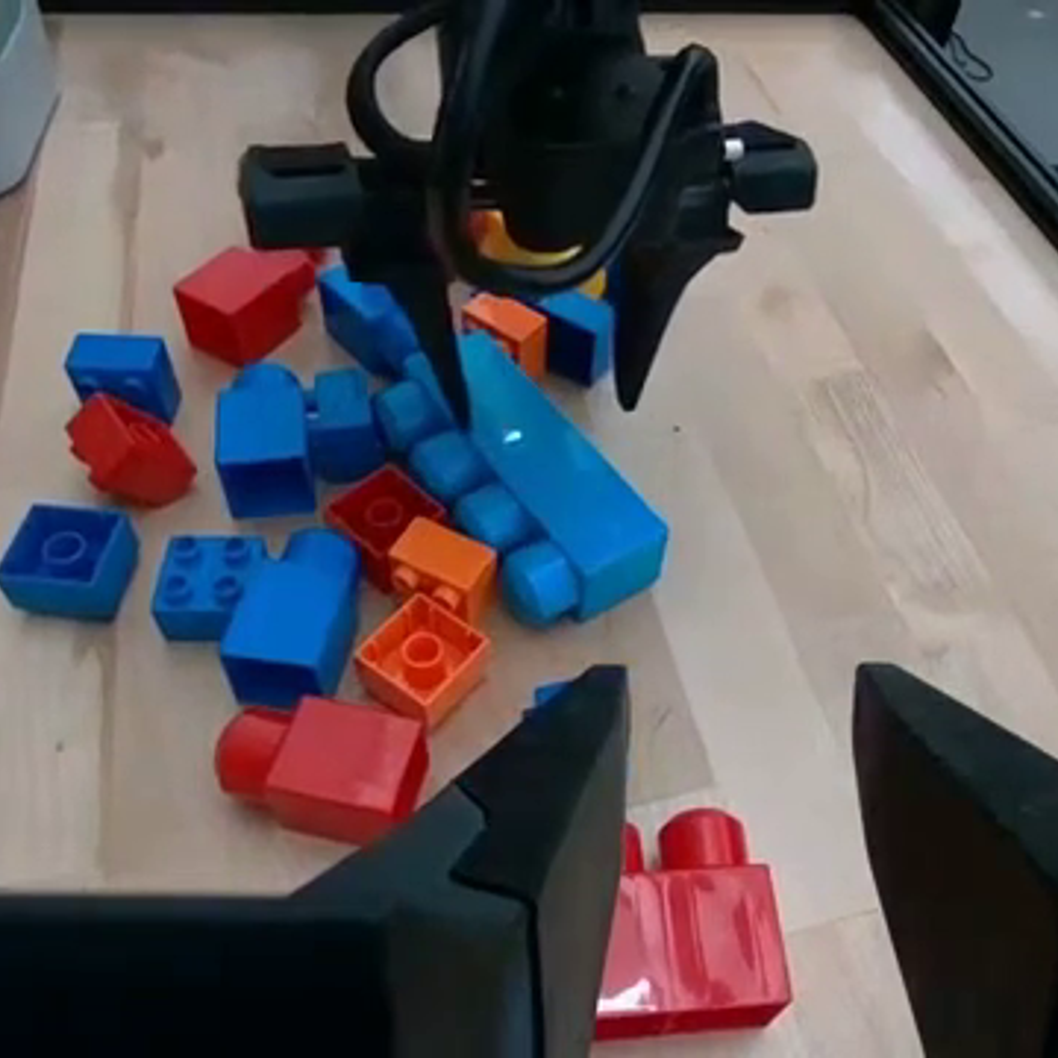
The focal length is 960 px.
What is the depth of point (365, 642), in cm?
33.5
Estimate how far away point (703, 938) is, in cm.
26.0
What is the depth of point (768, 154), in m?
0.315
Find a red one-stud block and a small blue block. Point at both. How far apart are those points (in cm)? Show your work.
Red one-stud block: at (327, 759), depth: about 27.8 cm
Small blue block: at (210, 568), depth: about 32.5 cm
Gap in the image plane: about 7.8 cm
Depth gap = 32.5 - 27.8 = 4.7 cm
Distance = sqrt(gap in the image plane^2 + depth gap^2) = sqrt(7.8^2 + 4.7^2) = 9.1 cm
